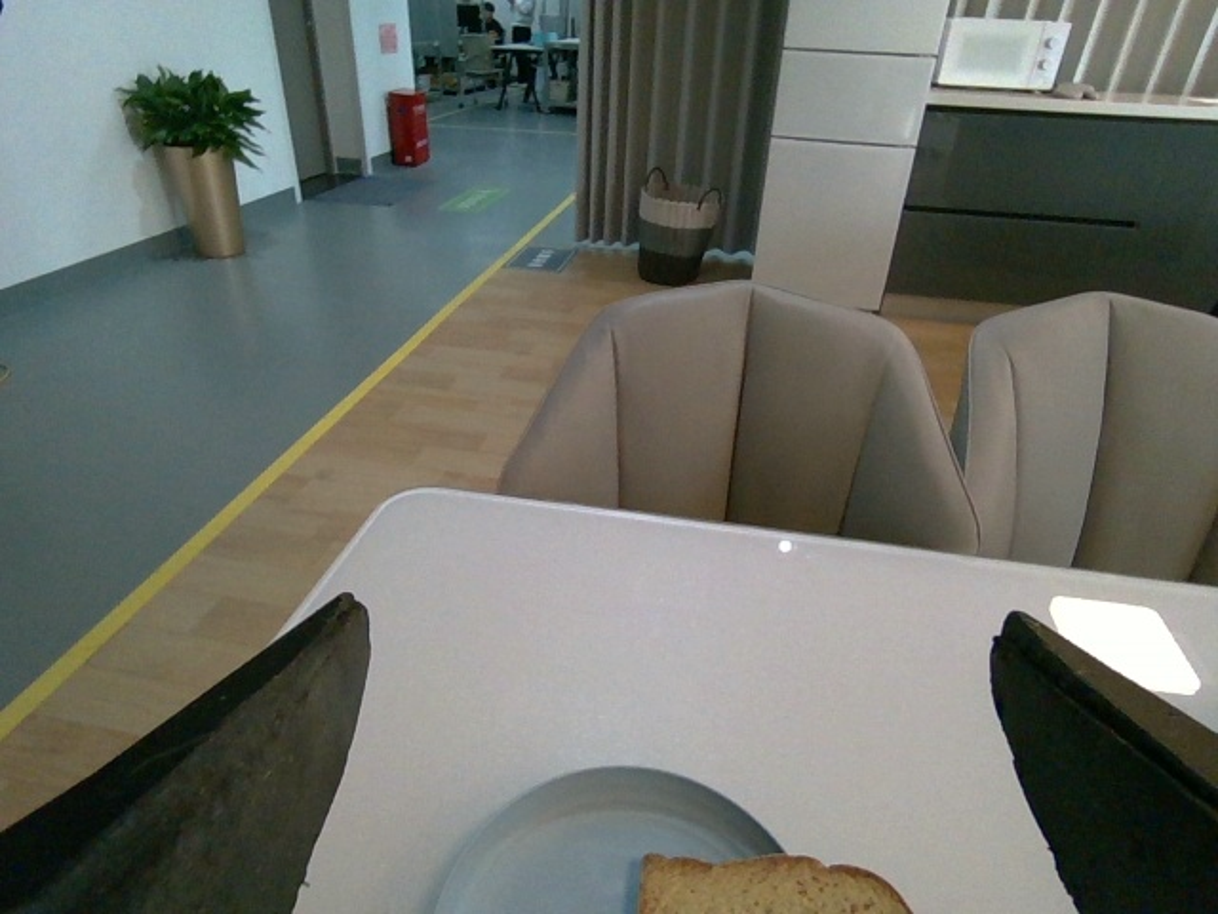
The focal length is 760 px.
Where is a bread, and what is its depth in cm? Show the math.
Pixel: (775, 884)
Edge pixels: (642, 883), (887, 883)
Apparent span = 887 - 642 = 245 px
Real span: about 12.6 cm
Depth = focal length * real span / apparent span = 760 * 12.6 / 245 = 39.1 cm
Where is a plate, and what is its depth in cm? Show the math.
Pixel: (564, 848)
Edge pixels: (472, 840), (773, 840)
Apparent span = 773 - 472 = 301 px
Real span: about 17.0 cm
Depth = focal length * real span / apparent span = 760 * 17.0 / 301 = 42.9 cm
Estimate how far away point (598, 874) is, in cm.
42.2
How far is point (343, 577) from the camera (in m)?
0.657
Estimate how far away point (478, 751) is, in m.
0.501
